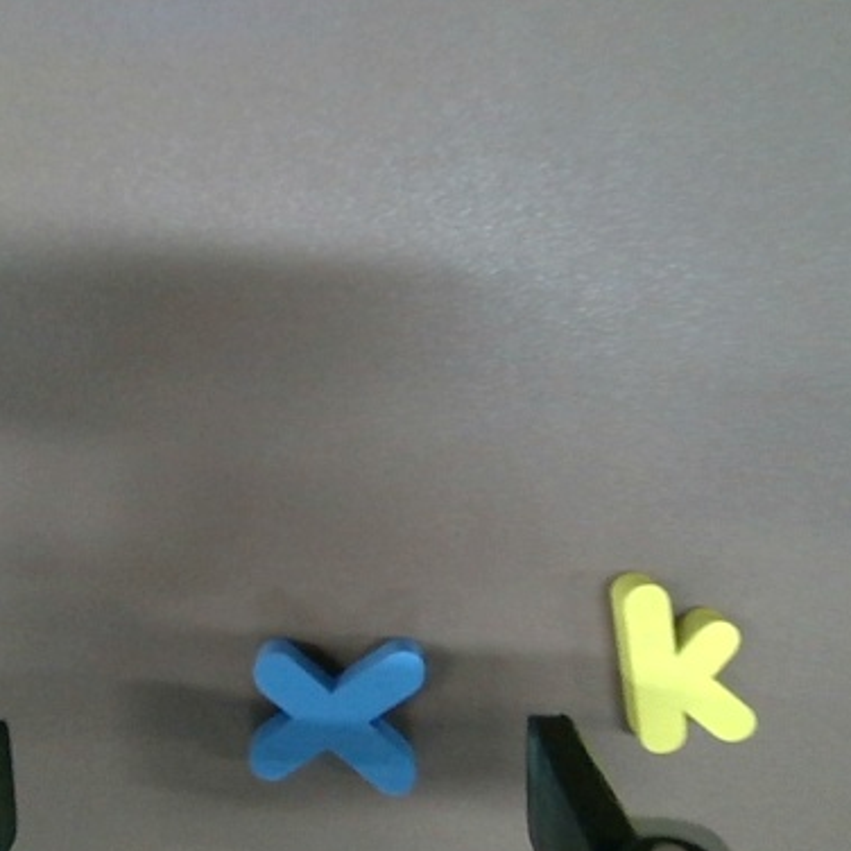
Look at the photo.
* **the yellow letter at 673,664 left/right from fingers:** Right by 75 millimeters
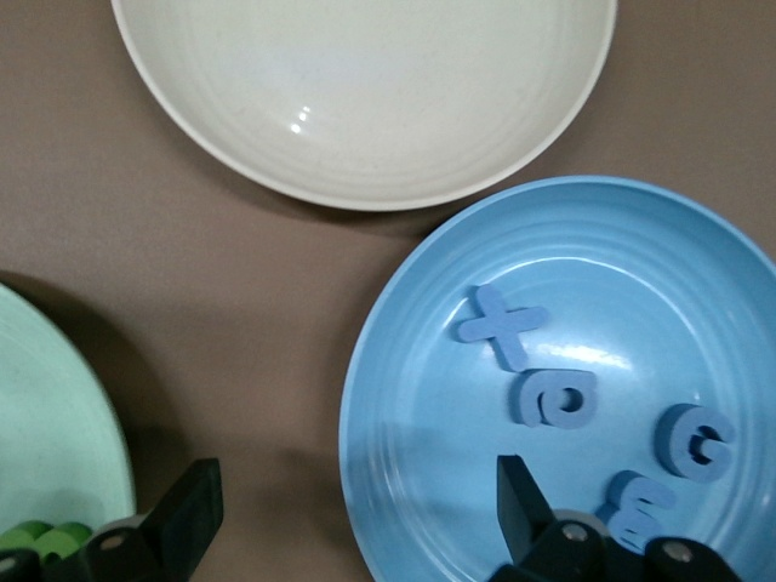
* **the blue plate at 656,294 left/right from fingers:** Right by 129 millimeters
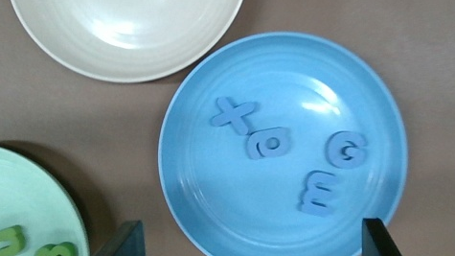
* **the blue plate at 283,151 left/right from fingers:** Right by 17 millimeters
